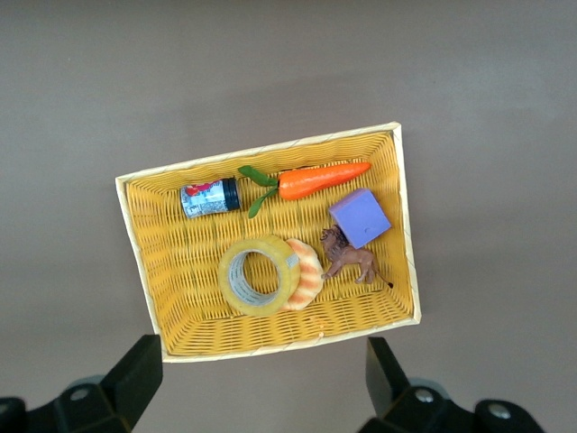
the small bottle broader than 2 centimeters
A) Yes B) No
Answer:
A
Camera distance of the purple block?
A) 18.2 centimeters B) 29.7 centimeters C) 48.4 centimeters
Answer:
C
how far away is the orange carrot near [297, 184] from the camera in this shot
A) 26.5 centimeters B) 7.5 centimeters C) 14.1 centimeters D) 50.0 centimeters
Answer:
D
